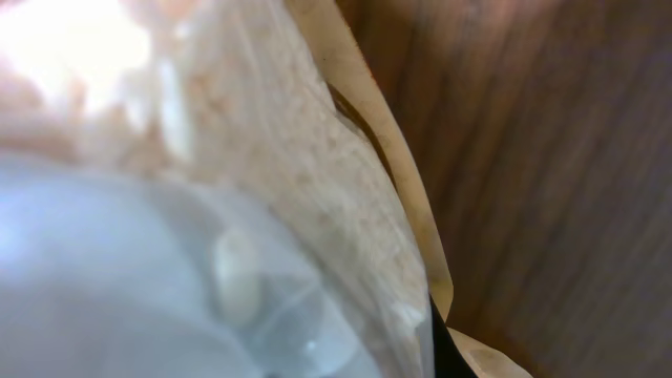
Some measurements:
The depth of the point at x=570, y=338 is 4.2 in.
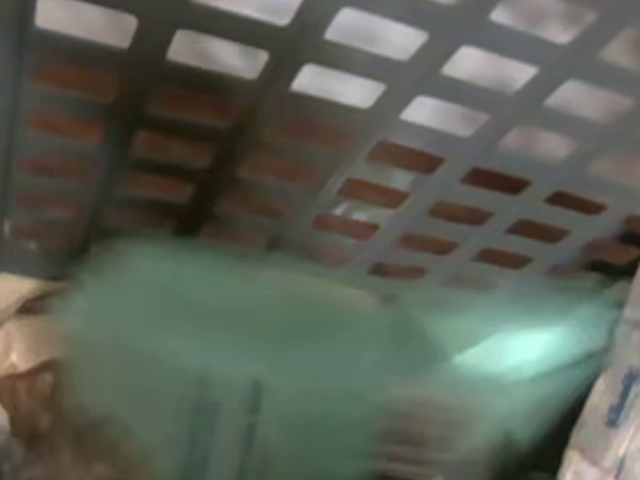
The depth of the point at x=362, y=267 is 12.7 in.
